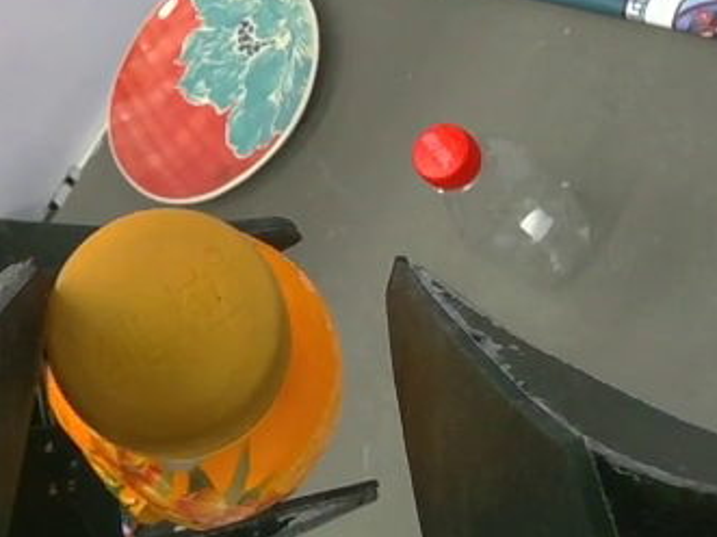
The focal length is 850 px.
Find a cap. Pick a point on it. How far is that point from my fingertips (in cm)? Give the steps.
Where the fingertips would meet: at (216, 280), depth ~ 14.9 cm
Cap: at (447, 156), depth ~ 39.4 cm
Ahead = object depth - fingertip depth = 39.4 - 14.9 = 24.5 cm
Right of the fingertips ~ 10.1 cm
Down from the fingertips ~ -2.4 cm
Straight-line distance = sqrt(ahead**2 + right**2 + down**2) = sqrt(24.5**2 + 10.1**2 + (-2.4)**2) = 26.6 cm
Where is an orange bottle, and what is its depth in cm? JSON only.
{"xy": [191, 343], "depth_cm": 13.4}
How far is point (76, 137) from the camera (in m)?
0.86
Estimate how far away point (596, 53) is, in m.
0.54
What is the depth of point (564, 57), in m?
0.55
